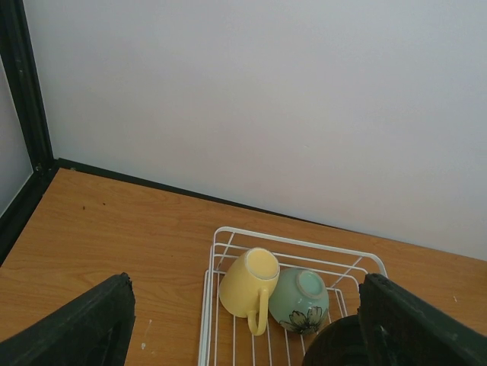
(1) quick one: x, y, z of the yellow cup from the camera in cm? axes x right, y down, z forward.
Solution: (1.0, 14.9, 43.7)
